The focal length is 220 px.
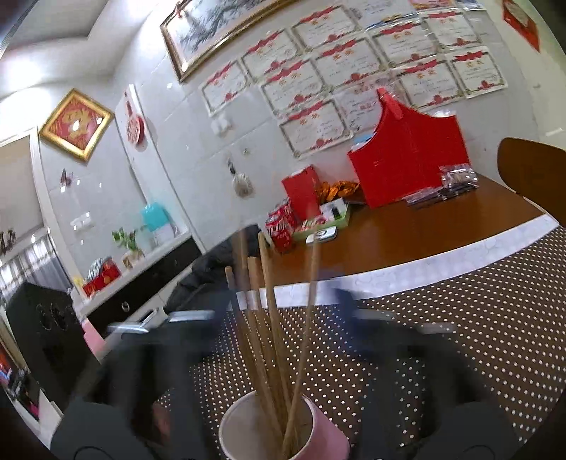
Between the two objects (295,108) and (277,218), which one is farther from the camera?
(295,108)

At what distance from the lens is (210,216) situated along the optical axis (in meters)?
1.246

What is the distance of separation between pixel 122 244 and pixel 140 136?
69.9cm

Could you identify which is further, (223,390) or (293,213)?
(293,213)

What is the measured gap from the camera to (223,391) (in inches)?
9.86

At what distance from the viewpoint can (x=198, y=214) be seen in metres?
1.280

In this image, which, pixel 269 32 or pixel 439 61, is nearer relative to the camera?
pixel 439 61

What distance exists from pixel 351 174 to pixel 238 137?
1.799 ft

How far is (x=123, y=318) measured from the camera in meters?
0.774

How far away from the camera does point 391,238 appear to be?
0.469m

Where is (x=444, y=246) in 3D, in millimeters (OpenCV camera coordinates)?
(308, 54, 334)

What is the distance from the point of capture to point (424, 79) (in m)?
0.589

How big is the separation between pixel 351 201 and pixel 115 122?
5.904 feet

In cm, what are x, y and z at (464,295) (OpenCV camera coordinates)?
(25.1, 10.9, 21.3)

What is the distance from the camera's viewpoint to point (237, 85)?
2.873 feet

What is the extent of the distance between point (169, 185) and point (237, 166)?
22.00 inches

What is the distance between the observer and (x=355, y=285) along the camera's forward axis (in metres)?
0.375
